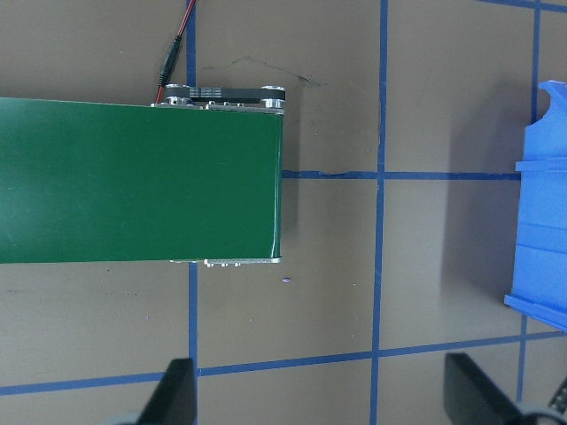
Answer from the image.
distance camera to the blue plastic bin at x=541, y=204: 54.7 cm
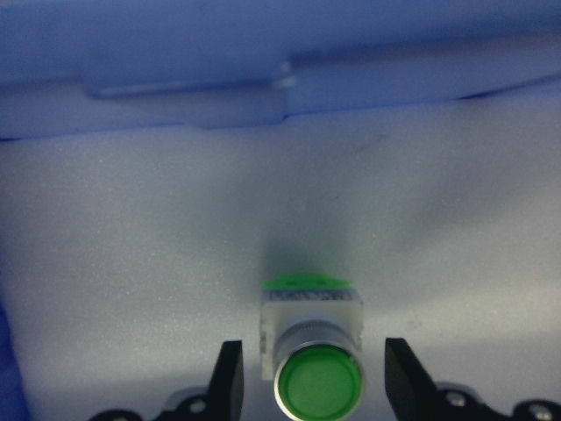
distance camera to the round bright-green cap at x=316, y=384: 14.5 cm
